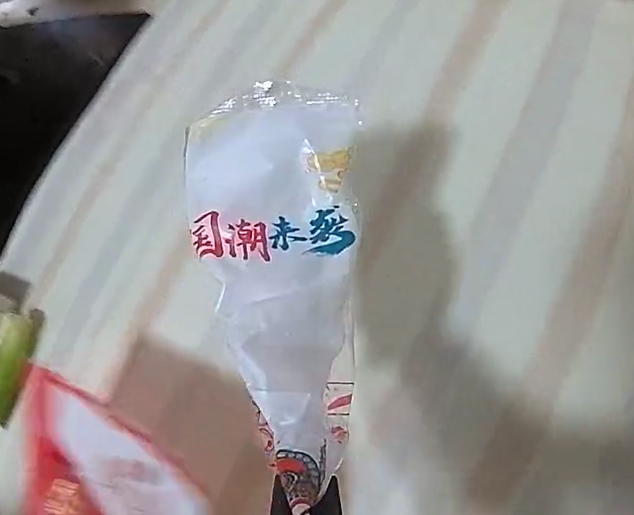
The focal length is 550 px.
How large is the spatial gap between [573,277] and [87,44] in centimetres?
36.1

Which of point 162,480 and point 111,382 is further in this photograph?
point 111,382

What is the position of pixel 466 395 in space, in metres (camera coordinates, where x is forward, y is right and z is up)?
(0.172, 0.049, -0.044)

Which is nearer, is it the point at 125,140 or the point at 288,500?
the point at 288,500

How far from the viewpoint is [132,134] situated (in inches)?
11.66

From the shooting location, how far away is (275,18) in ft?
0.952

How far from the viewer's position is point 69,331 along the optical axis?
0.835 feet

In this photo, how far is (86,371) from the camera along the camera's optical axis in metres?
0.239

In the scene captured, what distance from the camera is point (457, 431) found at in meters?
0.168

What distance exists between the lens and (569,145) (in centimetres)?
19.3

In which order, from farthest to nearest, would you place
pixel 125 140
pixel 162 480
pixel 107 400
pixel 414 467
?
pixel 125 140 → pixel 107 400 → pixel 162 480 → pixel 414 467

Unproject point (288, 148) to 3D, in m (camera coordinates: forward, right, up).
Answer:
(0.113, -0.006, 0.023)

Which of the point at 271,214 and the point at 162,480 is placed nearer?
the point at 271,214

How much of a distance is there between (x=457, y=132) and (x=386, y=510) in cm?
14.5

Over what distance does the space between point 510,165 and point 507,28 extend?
78 millimetres

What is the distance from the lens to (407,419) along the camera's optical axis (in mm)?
176

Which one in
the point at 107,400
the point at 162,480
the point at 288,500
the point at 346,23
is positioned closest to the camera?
the point at 288,500

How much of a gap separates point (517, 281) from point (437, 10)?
14.6 cm

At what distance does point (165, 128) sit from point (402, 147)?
0.443 ft

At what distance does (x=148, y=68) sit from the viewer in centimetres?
31.9

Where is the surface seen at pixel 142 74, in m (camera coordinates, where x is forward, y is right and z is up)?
(0.319, -0.107, 0.117)

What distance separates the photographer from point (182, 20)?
12.91 inches

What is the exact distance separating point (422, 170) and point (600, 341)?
0.309ft
